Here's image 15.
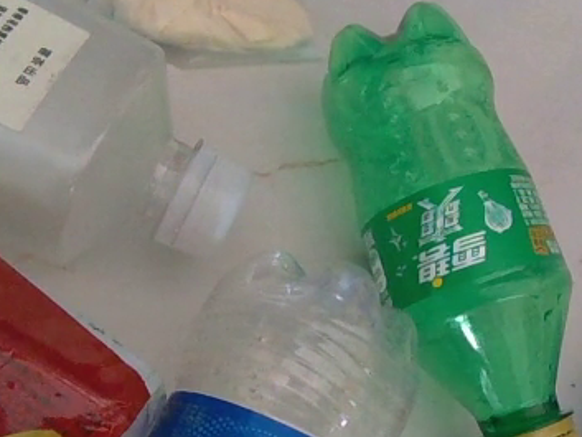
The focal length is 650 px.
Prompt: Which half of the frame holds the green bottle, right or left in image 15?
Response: right

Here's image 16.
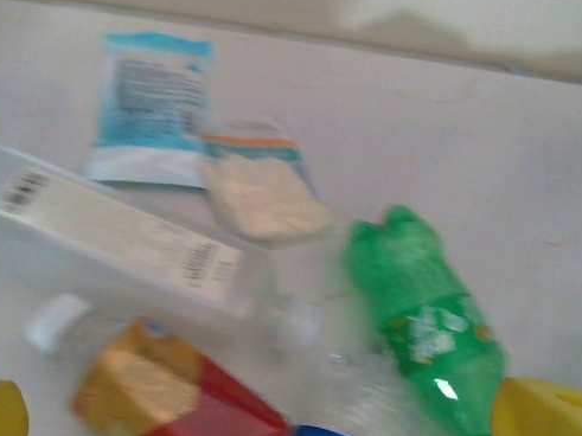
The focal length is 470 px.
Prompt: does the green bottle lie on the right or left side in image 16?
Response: right

